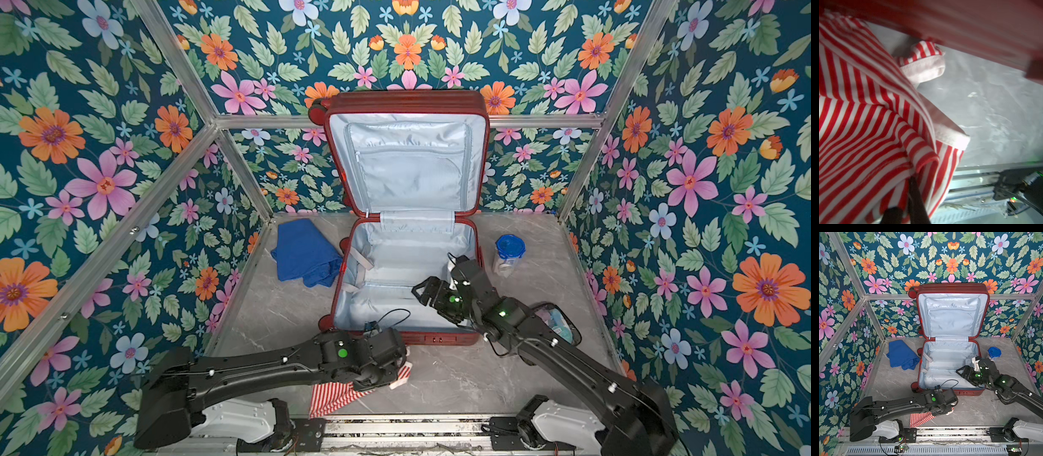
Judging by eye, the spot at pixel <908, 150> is 3.5 inches from the camera.
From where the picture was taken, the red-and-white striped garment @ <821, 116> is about 3.8 inches away.
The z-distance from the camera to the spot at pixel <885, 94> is 4.0 inches.
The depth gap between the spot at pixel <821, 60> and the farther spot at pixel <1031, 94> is 7.0 inches.
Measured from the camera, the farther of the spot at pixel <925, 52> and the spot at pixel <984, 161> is the spot at pixel <984, 161>.
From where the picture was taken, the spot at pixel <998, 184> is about 11.6 inches away.
